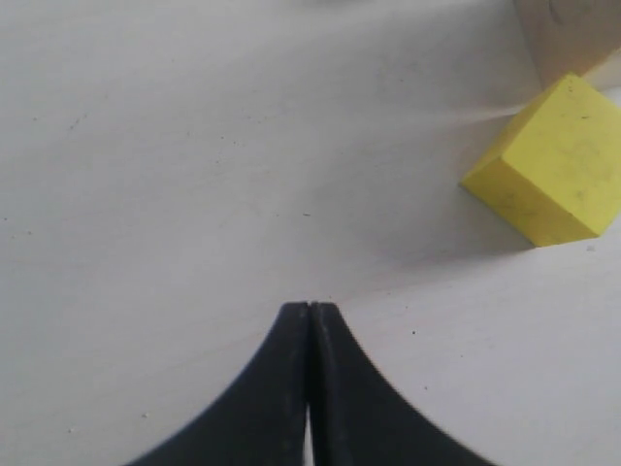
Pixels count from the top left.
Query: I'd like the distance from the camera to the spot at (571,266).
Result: ~289 millimeters
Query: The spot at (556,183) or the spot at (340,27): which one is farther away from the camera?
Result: the spot at (340,27)
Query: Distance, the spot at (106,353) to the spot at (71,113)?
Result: ~146 millimeters
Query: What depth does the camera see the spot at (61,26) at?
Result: ~306 millimeters
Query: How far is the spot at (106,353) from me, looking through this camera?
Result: ~272 millimeters
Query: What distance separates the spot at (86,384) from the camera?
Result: ~269 millimeters
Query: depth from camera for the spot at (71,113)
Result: ~296 millimeters
